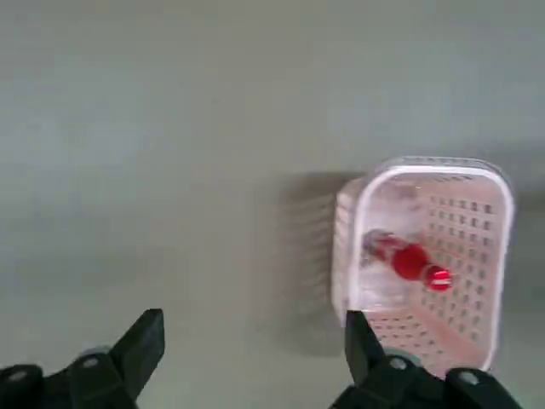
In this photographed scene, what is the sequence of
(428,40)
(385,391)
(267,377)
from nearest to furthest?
1. (385,391)
2. (428,40)
3. (267,377)

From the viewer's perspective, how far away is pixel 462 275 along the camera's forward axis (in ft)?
1.509

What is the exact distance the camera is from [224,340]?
1.829ft

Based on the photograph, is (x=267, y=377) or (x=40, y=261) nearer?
(x=40, y=261)

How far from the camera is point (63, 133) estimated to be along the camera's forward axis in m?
0.493

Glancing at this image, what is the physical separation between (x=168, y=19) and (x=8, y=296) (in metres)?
0.498

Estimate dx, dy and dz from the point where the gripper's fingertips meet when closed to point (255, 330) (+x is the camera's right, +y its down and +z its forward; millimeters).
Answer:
(-22, 154, 402)

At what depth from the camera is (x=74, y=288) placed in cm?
52.8

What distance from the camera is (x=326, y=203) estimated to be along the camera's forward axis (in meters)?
0.534

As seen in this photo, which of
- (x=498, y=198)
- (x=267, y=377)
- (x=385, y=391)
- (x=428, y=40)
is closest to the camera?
(x=385, y=391)

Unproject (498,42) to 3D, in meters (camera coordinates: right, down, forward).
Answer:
(0.353, -0.263, 0.515)

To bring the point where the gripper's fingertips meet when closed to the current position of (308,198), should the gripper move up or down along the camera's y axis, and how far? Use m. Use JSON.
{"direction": "up", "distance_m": 0.067}

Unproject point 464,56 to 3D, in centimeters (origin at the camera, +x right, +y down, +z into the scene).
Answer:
(30.0, -24.0, 51.5)

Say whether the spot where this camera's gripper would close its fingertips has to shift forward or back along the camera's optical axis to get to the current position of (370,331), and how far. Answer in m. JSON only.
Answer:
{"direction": "back", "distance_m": 0.037}

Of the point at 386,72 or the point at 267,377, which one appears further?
the point at 267,377

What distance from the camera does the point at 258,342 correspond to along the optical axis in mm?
562

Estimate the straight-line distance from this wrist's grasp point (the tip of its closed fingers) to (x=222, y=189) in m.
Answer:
0.381

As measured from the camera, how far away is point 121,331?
0.544 m

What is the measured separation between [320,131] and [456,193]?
217 millimetres

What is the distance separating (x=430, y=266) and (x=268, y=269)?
0.830 ft

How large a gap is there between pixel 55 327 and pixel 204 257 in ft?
0.888

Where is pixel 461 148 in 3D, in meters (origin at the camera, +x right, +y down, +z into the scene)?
(0.305, -0.099, 0.536)

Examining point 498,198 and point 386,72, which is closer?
point 498,198

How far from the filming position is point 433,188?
0.512 meters

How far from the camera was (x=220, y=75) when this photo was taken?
49.6cm

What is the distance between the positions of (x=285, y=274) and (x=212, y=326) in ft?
0.496

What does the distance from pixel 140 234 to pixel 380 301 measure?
0.409 meters
